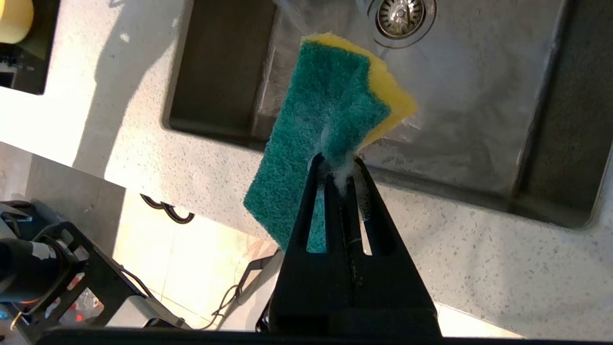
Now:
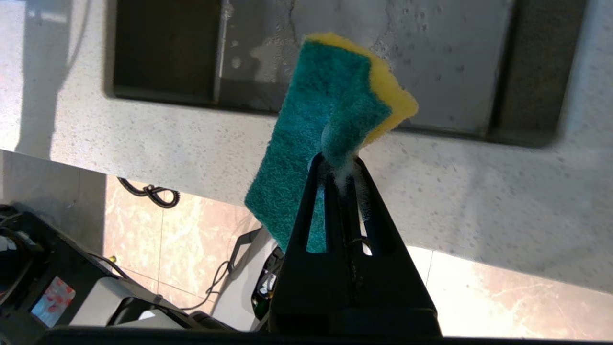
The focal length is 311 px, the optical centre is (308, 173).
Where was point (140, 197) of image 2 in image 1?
[156, 210]
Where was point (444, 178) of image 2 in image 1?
[479, 245]
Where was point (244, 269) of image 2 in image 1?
[252, 295]
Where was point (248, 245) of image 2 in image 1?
[258, 271]
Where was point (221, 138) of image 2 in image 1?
hidden
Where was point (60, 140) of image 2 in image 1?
[113, 161]
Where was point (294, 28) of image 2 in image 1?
hidden
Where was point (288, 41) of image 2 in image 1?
hidden
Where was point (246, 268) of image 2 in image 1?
[254, 294]
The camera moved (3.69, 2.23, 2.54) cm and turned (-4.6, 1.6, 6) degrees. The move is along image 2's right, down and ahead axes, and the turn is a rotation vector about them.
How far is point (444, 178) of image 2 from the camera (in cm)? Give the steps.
In image 1: (479, 245)
Lens distortion: small
Without the rotation = (479, 245) rotated by (4.6, -1.6, -6) degrees = (471, 201)
Disparity in x = 471 - 444 = 27 px
Pixels from centre = 471 - 308 = 163 px
Depth = (focal length · move right - pixels from centre · move ahead) / disparity = (311 · 3.69 - 163 · 2.54) / 27 = (1147.59 - 414.02) / 27 = 733.57 / 27 = 27.2 cm
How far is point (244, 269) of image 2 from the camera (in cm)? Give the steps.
In image 1: (252, 295)
Lens distortion: small
Without the rotation = (252, 295) rotated by (4.6, -1.6, -6) degrees = (256, 273)
Disparity in x = 256 - 244 = 12 px
Pixels from centre = 256 - 308 = -52 px
Depth = (focal length · move right - pixels from centre · move ahead) / disparity = (311 · 3.69 - (-52) · 2.54) / 12 = (1147.59 - (-132.08)) / 12 = 1279.67 / 12 = 106.6 cm
